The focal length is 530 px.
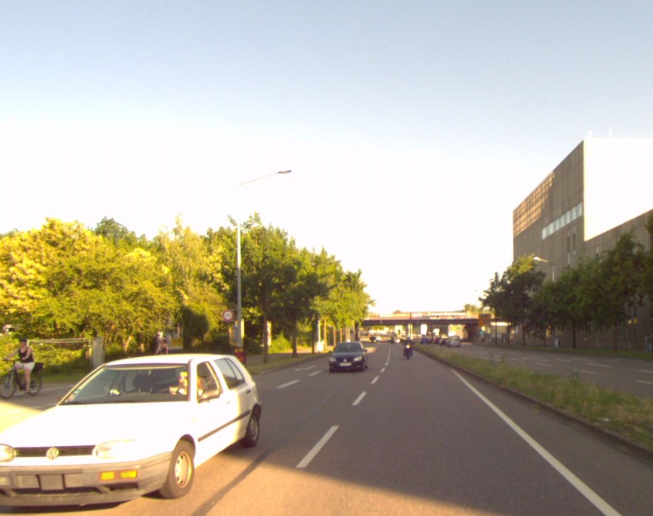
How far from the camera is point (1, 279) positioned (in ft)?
105

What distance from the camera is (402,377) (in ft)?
66.8

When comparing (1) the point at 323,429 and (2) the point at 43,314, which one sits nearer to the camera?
(1) the point at 323,429

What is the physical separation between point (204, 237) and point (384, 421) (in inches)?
2544

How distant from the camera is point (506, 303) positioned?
68.6 metres

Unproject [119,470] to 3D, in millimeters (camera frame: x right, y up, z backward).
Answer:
(-1818, -1928, -4862)

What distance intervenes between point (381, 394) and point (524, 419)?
621 cm

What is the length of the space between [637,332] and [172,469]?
55361 millimetres

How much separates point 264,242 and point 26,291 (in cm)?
1250

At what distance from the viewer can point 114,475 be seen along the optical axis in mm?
4757

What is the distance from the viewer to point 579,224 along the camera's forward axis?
6776cm

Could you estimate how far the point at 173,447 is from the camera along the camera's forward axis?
5.28 metres

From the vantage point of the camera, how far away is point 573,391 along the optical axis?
10.1 meters

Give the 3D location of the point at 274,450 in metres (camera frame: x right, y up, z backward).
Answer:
(-0.76, -2.96, -7.98)

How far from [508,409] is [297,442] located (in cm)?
487

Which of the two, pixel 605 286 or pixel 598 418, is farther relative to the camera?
pixel 605 286

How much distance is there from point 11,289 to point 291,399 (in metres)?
22.1

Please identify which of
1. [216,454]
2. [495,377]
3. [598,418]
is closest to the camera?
[216,454]

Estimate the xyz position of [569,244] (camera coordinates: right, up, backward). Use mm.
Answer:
(34695, 1964, -71674)

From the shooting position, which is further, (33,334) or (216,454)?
(33,334)

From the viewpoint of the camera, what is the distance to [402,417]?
34.1 ft

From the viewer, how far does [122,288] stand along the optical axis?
36.4 metres

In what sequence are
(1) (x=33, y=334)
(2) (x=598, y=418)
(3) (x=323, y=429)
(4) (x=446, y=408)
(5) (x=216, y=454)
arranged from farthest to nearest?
1. (1) (x=33, y=334)
2. (4) (x=446, y=408)
3. (3) (x=323, y=429)
4. (2) (x=598, y=418)
5. (5) (x=216, y=454)
